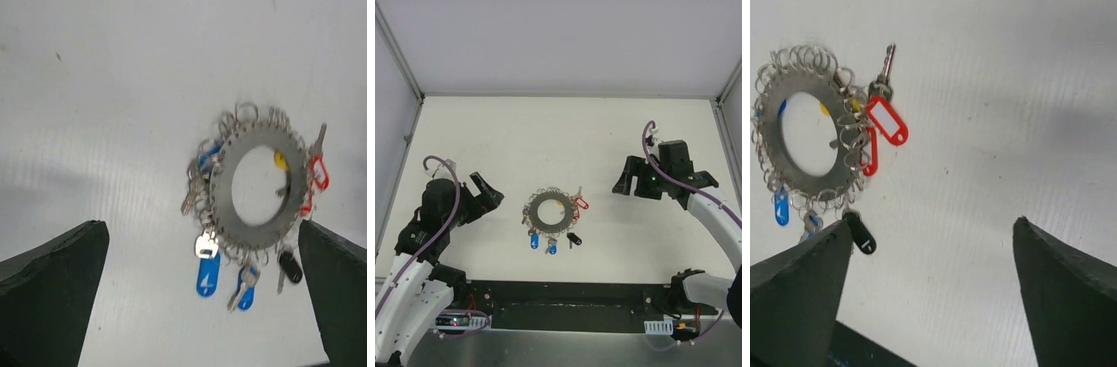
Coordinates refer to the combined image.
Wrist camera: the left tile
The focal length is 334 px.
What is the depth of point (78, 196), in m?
0.258
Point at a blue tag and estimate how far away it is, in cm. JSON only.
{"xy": [207, 276], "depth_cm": 32.2}
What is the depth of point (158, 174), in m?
0.293
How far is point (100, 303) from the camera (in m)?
0.271
